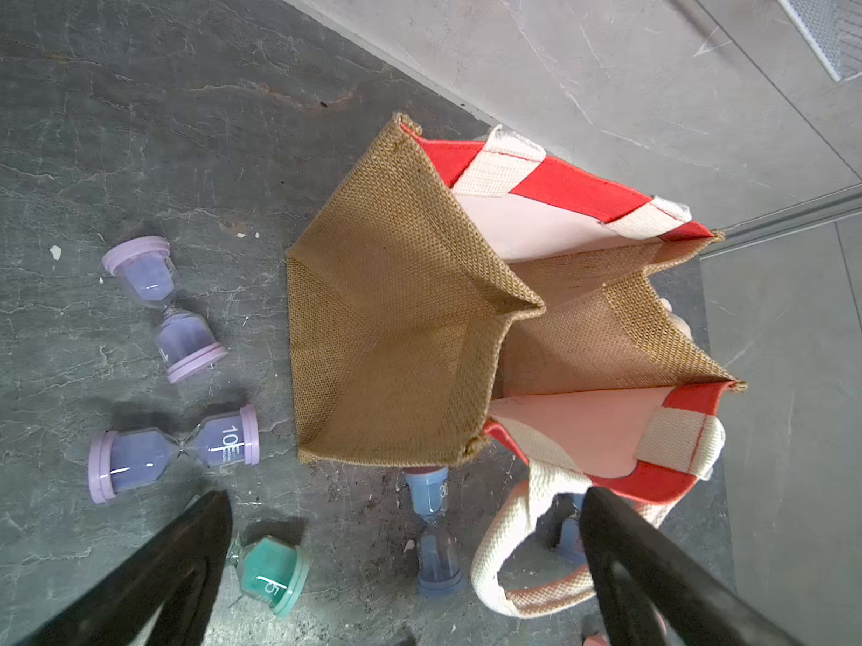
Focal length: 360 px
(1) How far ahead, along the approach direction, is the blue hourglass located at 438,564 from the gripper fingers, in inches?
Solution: approx. 5 inches
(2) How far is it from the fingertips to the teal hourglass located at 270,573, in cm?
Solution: approx. 24 centimeters
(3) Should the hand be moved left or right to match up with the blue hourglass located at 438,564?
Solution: right
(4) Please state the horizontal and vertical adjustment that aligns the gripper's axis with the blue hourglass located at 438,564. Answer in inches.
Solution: 1 inch to the right, then 10 inches down
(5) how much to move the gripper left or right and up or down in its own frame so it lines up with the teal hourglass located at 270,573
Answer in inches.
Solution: 4 inches left, then 8 inches down
